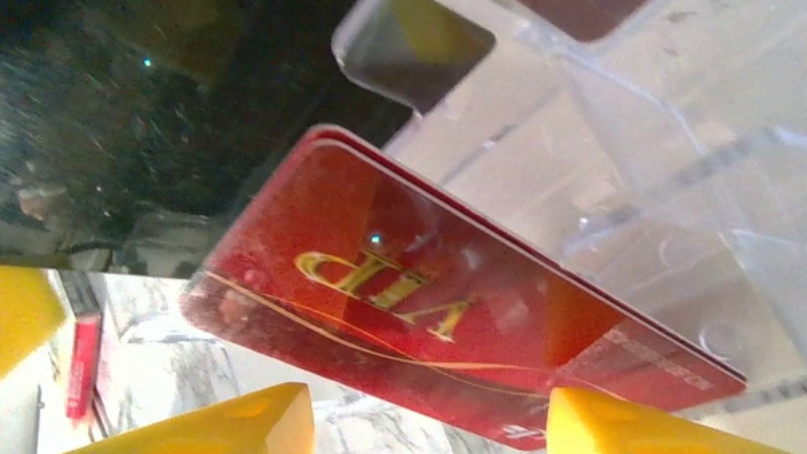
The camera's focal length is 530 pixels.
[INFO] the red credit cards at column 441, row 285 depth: 75 mm.
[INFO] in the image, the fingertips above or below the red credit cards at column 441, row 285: Below.
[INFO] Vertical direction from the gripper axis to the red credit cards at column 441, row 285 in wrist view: Up.
